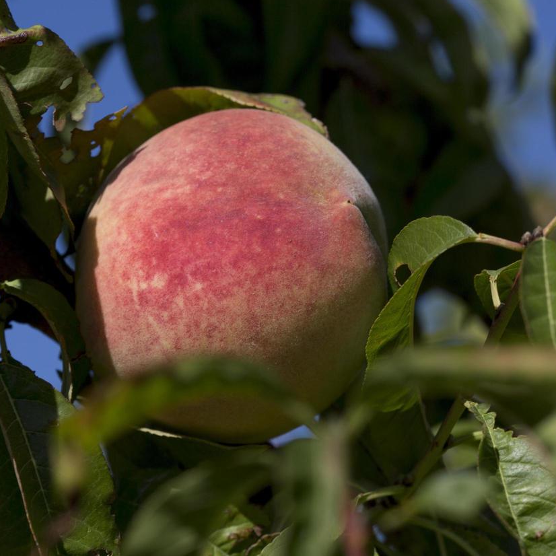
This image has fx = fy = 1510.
Camera distance of the peach at pixel (x=235, y=263)?
Roughly 34.8 cm.
Camera distance of pixel (x=177, y=450)?
Roughly 37.9 cm.
Camera distance of pixel (x=311, y=260)?
Roughly 35.3 cm.
